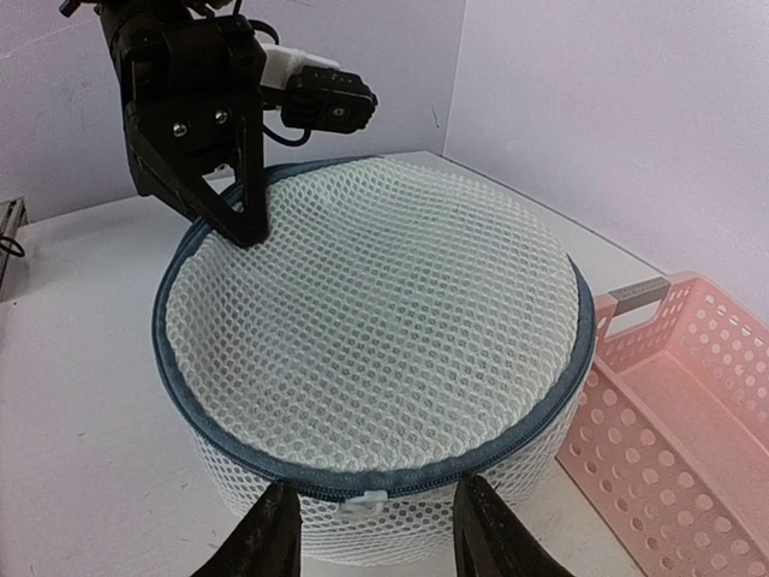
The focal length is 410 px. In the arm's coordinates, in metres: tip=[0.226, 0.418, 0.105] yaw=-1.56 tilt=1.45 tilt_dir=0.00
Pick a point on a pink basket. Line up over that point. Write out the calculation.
Pink basket: at (666, 445)
Going straight down, the gripper lands at: (377, 500)
Gap right in the picture ~ 0.135 m
Gap up in the picture ~ 0.034 m
Picture right, in the arm's axes = (cos(yaw), sin(yaw)) = (cos(-1.56), sin(-1.56)) = (0.011, -1.000)
Picture up, in the arm's axes = (-sin(yaw), cos(yaw)) = (1.000, 0.011)
Move = gap right * picture right + gap up * picture up = 0.135 * (0.011, -1.000) + 0.034 * (1.000, 0.011) = (0.035, -0.135) m
Target = tip + move = (0.226, 0.418) + (0.035, -0.135) = (0.261, 0.283) m
Distance to move = sqrt(0.035**2 + (-0.135)**2) = 0.139 m
Lined up already (within 0.02 m)? 0.139 >= 0.02, so no
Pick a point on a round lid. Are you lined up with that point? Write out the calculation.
Round lid: at (399, 323)
Going straight down, the gripper lands at: (377, 500)
Gap right in the picture ~ 0.008 m
Gap up in the picture ~ 0.067 m
Picture right, in the arm's axes = (cos(yaw), sin(yaw)) = (cos(-1.56), sin(-1.56)) = (0.011, -1.000)
Picture up, in the arm's axes = (-sin(yaw), cos(yaw)) = (1.000, 0.011)
Move = gap right * picture right + gap up * picture up = 0.008 * (0.011, -1.000) + 0.067 * (1.000, 0.011) = (0.067, -0.007) m
Target = tip + move = (0.226, 0.418) + (0.067, -0.007) = (0.293, 0.411) m
Distance to move = sqrt(0.067**2 + (-0.007)**2) = 0.067 m
Lined up (within 0.02 m)? 0.067 >= 0.02, so no
